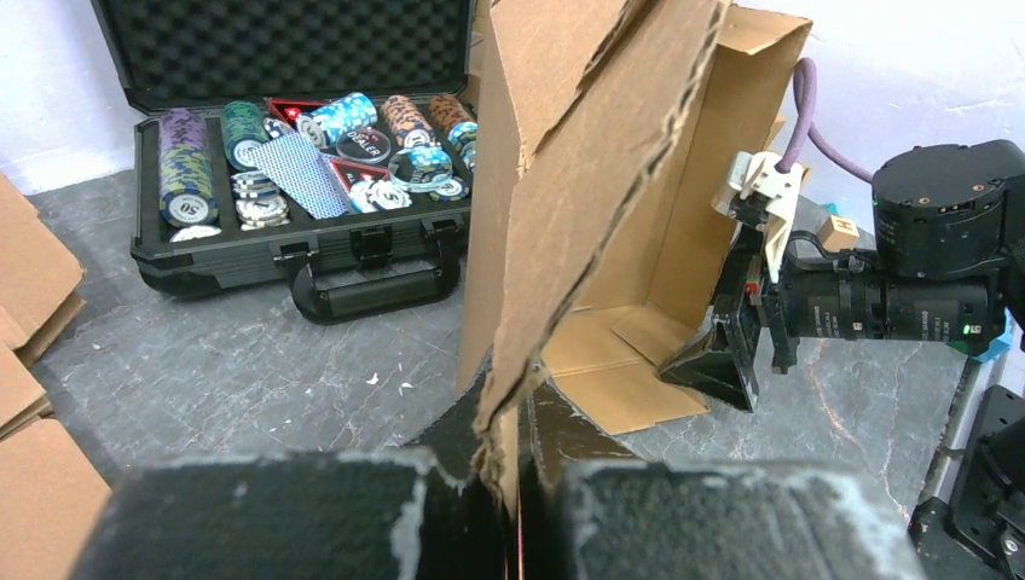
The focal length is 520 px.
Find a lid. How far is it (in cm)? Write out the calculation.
Position in the image: (204, 53)
Edge pixels: (113, 56), (468, 56)
Size in pixels = 468 - 113 = 355 px
True size ≈ 33.0 cm
Depth = focal length * true size / size in pixels = 520 * 33.0 / 355 = 48.3 cm
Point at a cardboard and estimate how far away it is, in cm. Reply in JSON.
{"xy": [54, 494], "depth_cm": 28.0}
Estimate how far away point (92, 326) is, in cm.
38.2
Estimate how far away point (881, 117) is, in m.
0.640
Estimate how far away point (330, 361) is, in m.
0.398
